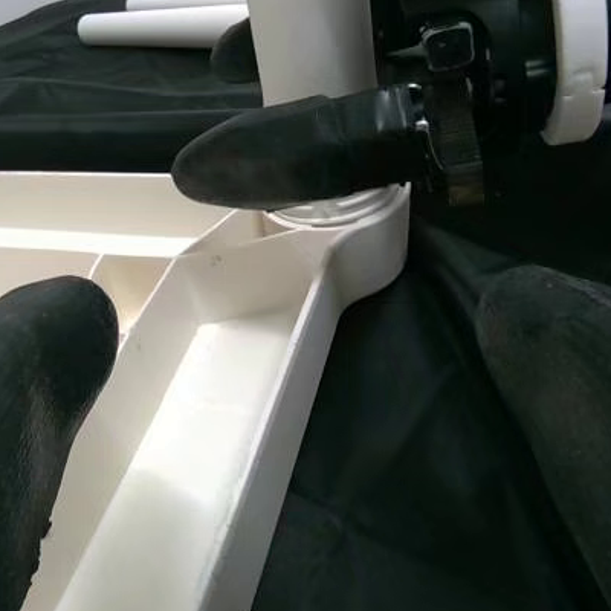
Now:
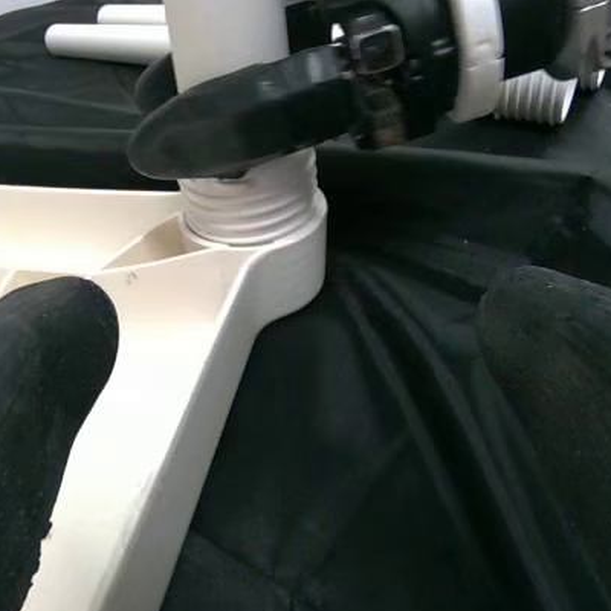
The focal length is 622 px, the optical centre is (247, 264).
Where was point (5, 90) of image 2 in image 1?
[46, 82]
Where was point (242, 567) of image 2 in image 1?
[299, 498]
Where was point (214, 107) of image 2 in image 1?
moved
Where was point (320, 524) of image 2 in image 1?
[368, 459]
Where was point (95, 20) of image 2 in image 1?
[124, 8]
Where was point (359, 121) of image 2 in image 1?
moved
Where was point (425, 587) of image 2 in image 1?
[468, 508]
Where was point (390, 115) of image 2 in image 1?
moved
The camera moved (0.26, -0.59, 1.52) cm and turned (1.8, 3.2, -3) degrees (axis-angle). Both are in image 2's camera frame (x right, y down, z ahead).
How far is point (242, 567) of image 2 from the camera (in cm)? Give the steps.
Match in image 1: (299, 498)
Lens distortion: small
With the camera's turn undone = (299, 498) rotated by (-1.8, -3.2, 3) degrees = (252, 521)
Shift in y = 521 - 567 = -46 px
Pixels from centre = 521 - 264 = 257 px
Depth = (focal length * move down - pixels from centre * move ahead) / shift = (622 * (-0.59) - 257 * 1.52) / (-46) = (-366.98 - 390.64) / (-46) = -757.62 / (-46) = 16.5 cm
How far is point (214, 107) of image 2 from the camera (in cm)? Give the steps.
Match in image 1: it moved, so can't triangulate
Depth ≈ 18.1 cm
